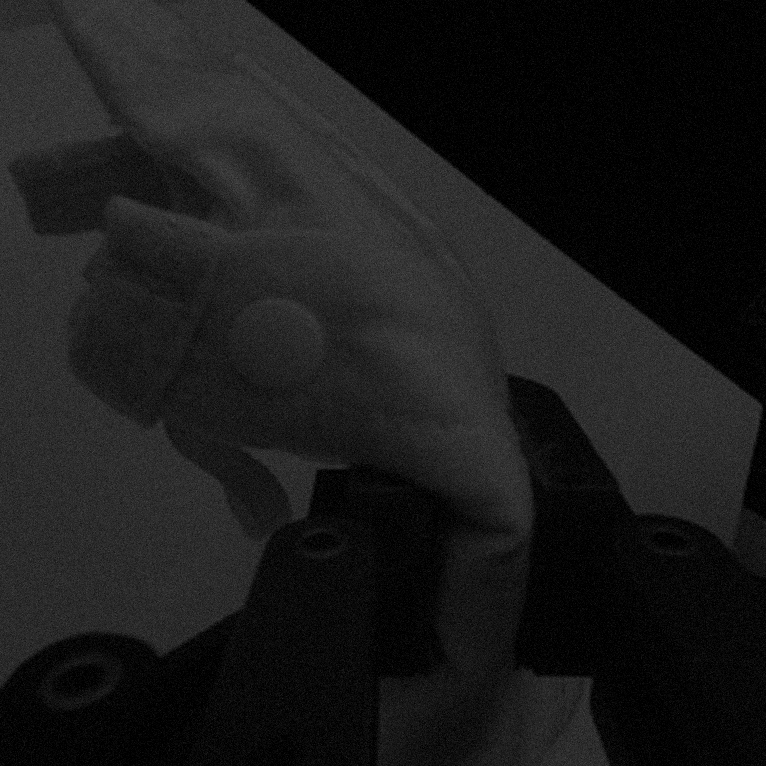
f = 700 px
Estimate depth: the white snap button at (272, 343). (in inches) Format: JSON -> {"value_in": 3}
